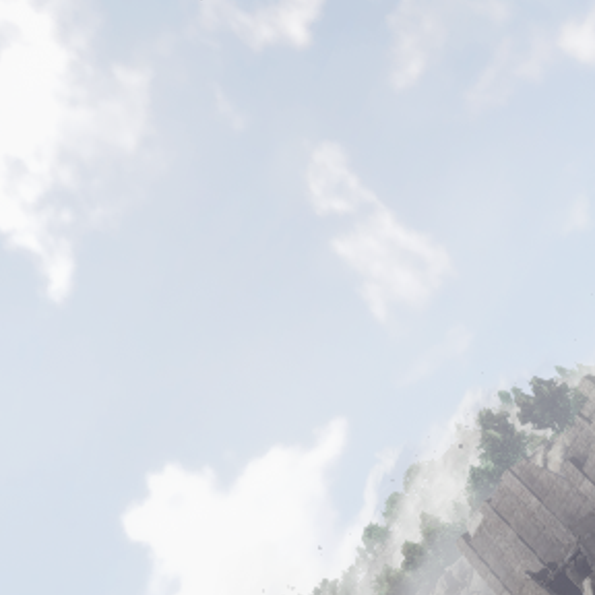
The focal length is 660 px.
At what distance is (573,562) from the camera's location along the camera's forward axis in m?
51.4

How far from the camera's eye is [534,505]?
61206 millimetres

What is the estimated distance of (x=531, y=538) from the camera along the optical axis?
204 ft

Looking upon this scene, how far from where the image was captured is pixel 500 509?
211ft
